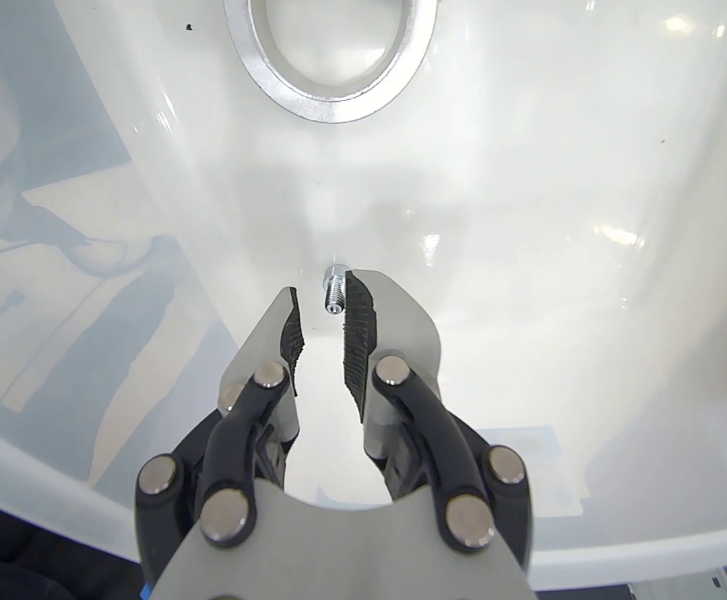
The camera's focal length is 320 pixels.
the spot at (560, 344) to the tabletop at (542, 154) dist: 11 cm.
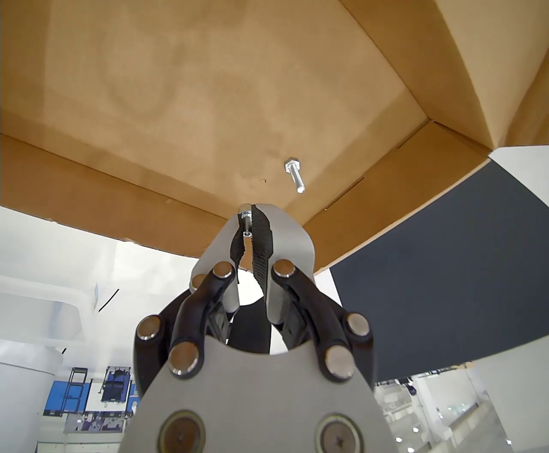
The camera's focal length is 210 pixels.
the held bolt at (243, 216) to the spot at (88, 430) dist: 682 cm.
